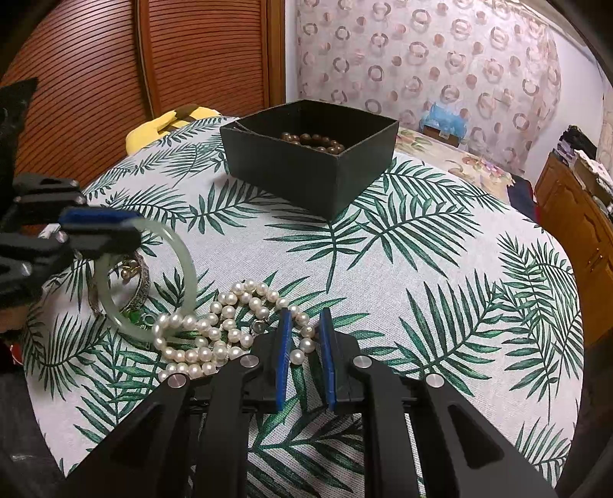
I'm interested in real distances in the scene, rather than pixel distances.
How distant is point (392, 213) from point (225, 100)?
1147 millimetres

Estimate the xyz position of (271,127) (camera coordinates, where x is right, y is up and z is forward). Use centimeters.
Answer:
(-3.8, 14.8, 23.6)

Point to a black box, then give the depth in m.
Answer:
(310, 164), 0.155 m

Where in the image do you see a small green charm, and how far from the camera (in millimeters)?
(134, 318), 128 millimeters

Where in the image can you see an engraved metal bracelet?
[140, 287]

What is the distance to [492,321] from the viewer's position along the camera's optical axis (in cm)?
12.3

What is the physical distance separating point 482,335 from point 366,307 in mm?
86

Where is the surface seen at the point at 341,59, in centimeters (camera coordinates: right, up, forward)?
(31.9, 172.6, 148.8)

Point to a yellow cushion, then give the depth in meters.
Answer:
[168, 122], 0.555 meters

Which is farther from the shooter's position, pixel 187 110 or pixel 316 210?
pixel 187 110

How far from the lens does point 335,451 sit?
8.5 centimetres

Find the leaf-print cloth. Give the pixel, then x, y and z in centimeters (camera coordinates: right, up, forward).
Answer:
(421, 268), at (8.3, -0.7, 15.3)

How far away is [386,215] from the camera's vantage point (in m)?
0.19

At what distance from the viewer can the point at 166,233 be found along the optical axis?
0.12 meters

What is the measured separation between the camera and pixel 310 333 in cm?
12.5

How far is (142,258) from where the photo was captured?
159 millimetres

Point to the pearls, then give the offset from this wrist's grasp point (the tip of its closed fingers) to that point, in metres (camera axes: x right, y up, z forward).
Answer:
[226, 329], offset (-0.045, -0.003, -0.005)

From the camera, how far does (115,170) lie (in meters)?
0.28

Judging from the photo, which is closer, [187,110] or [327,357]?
[327,357]

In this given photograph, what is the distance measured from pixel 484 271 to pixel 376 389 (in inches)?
6.02

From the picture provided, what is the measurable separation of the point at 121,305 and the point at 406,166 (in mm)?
310

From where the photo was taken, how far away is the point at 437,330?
0.405ft
